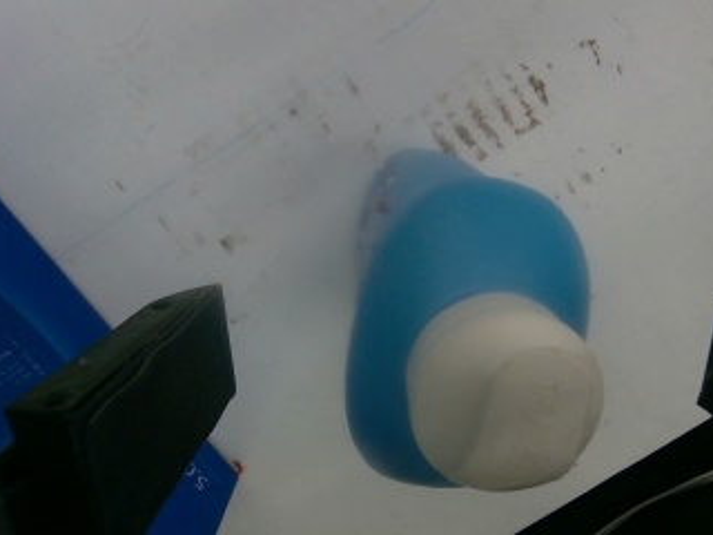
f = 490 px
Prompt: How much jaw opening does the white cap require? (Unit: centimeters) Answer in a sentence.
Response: My estimate is 3.1 cm.

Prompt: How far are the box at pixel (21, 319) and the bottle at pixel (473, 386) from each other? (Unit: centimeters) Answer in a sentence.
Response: My estimate is 22.3 cm.

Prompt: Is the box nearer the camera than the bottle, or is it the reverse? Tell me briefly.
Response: The bottle.

